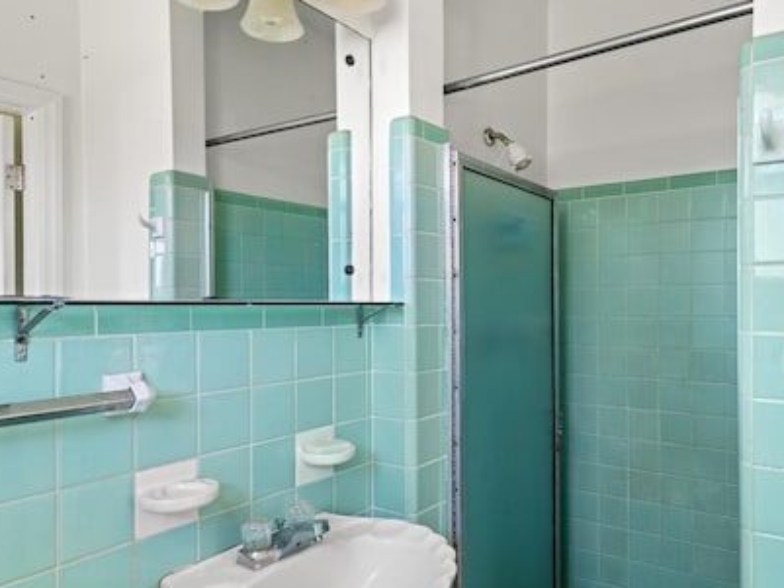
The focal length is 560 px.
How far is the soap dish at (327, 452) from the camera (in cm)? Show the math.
Edge pixels: (299, 452), (356, 452)
Physical size ≈ 12.7 cm
Apparent size = 356 - 299 = 57 px
Distance = focal length * physical size / apparent size = 560 * 12.7 / 57 = 124.8 cm
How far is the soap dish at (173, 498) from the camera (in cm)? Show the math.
Edge pixels: (138, 504), (220, 488)
Physical size ≈ 14.4 cm
Apparent size = sqrt((220 - 138)^2 + (504 - 488)^2) = 84 px
Distance = focal length * physical size / apparent size = 560 * 14.4 / 84 = 96.0 cm
